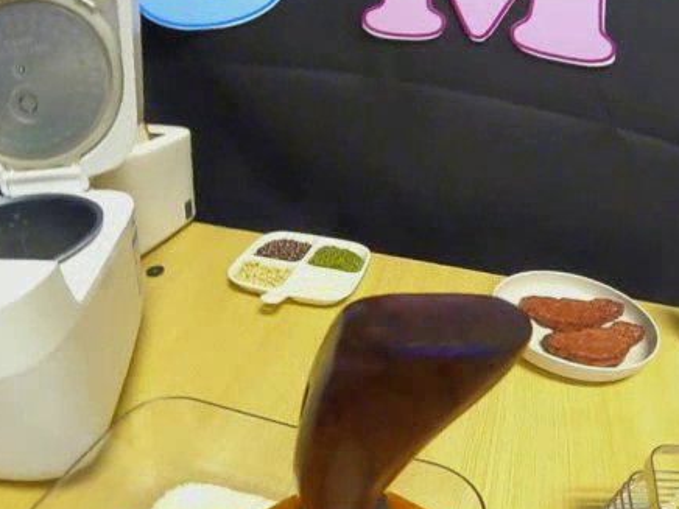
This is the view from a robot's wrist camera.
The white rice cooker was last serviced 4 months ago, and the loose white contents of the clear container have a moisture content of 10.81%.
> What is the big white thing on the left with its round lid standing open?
A rice cooker.
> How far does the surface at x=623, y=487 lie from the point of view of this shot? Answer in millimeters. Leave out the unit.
248
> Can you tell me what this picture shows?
A light wooden table in front of a black cloth holds an open white rice cooker, a divided dish of grains or beans, a plate with two reddish-brown food items and a clear container of white grains, with a dark brown object close to the camera.
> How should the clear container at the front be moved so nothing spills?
Keep it level and move slowly.
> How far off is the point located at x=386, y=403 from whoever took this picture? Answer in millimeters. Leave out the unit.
79
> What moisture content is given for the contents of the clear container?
Their moisture content is 10.81%.
